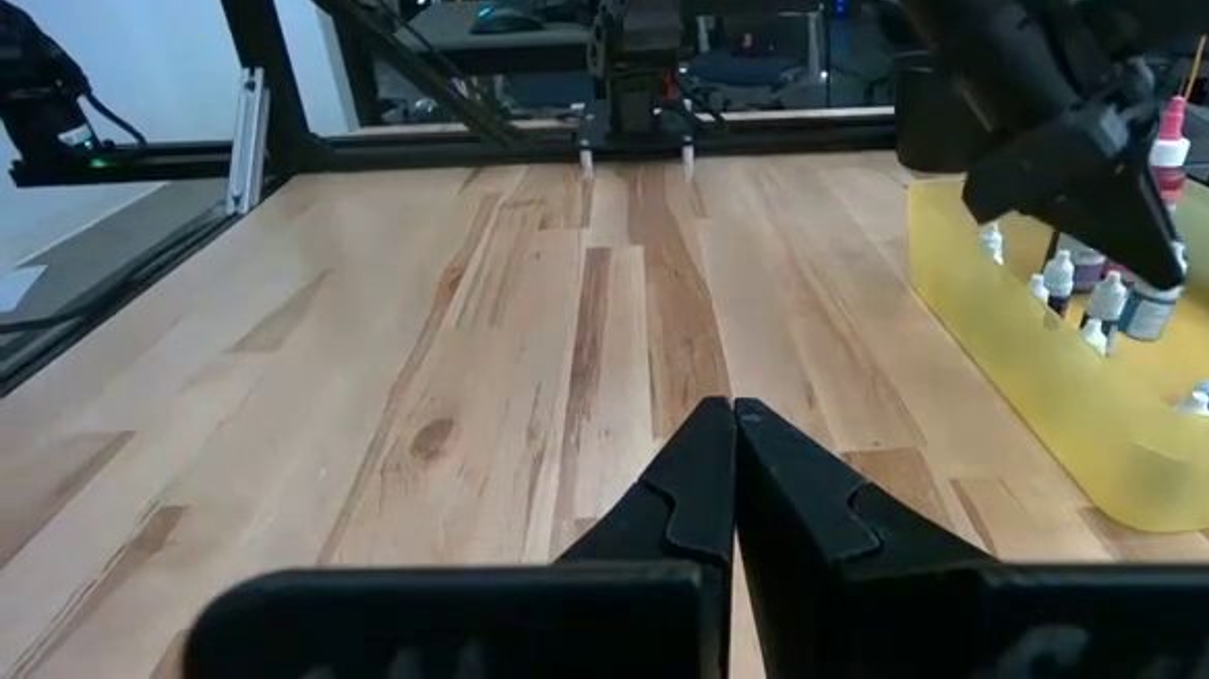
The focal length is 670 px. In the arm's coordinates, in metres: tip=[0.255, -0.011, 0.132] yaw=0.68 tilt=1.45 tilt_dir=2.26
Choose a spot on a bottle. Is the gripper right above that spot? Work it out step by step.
Bottle: at (1149, 307)
Where the gripper would land: below the image
Error right in the image ≈ 0.225 m
Error up in the image ≈ 0.209 m
Image right, in the arm's axes = (cos(yaw), sin(yaw)) = (cos(0.68), sin(0.68)) = (0.778, 0.629)
Image up, in the arm's axes = (-sin(yaw), cos(yaw)) = (-0.629, 0.778)
Move = error right × image right + error up × image up = 0.225 × (0.778, 0.629) + 0.209 × (-0.629, 0.778) = (0.044, 0.304) m
Target = tip + move = (0.255, -0.011) + (0.044, 0.304) = (0.299, 0.293) m
Length of the move = √(0.044² + 0.304²) = 0.307 m
Lined up (within 0.02 m)? 0.307 ≥ 0.02, so no
